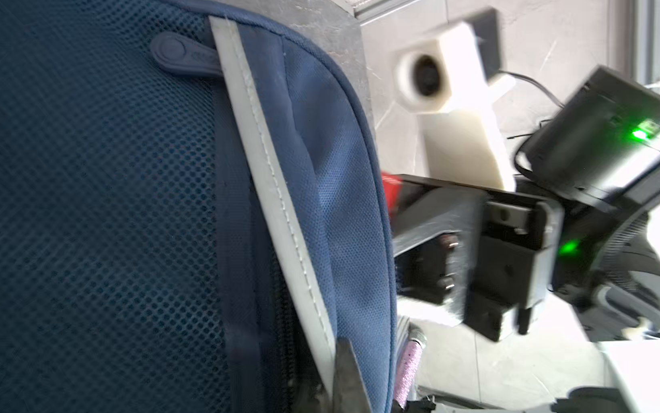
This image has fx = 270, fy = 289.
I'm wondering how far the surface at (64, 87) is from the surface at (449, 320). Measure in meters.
roughly 0.172 m

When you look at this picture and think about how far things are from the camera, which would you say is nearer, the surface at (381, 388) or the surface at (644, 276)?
Should be the surface at (381, 388).

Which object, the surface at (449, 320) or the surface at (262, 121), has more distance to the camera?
I'd go with the surface at (449, 320).

